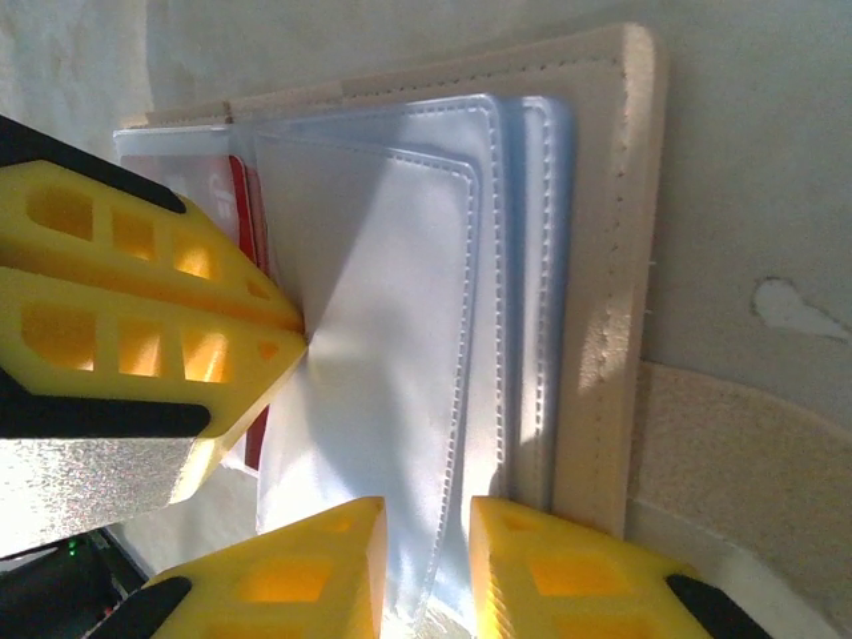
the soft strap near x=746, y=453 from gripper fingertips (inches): 2
